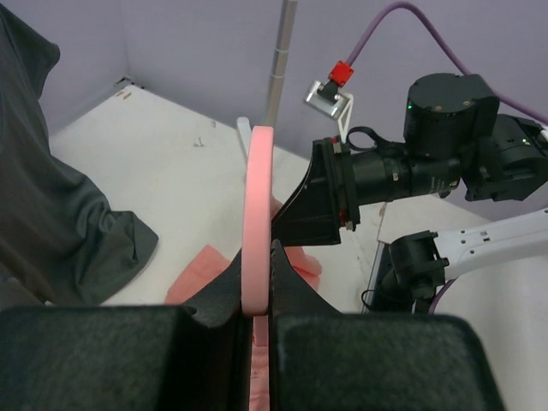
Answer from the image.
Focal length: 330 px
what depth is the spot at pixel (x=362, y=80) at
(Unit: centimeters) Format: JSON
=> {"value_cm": 67}
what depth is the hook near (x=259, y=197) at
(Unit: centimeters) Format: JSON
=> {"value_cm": 8}
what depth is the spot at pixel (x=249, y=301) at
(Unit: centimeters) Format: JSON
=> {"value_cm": 8}
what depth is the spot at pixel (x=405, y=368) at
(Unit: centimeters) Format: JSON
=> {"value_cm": 3}
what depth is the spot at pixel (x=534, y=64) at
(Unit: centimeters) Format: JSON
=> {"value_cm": 54}
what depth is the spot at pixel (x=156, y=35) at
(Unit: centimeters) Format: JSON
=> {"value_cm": 78}
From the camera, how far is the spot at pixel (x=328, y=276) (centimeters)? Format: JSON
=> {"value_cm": 61}
